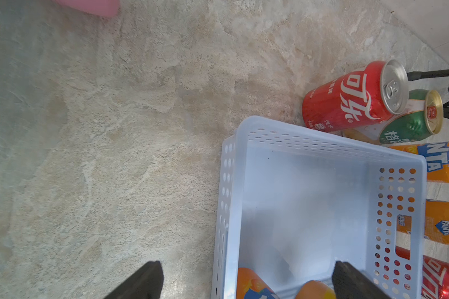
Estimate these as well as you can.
Please tell me if, in the camera image, the end effector must shift up or down to be aimed at the bright green can at [419, 122]. -> up
Quick one: gripper-relative move to the red can at [362, 98], all three components, in centimeters? Number only. Use signs: + is right and up and forward. -> (12.1, 5.6, 14.2)
Which side of the fingers is the bright green can at [419, 122] on, and how far over, in centimeters? Number only. Positive means right. -> 21.2
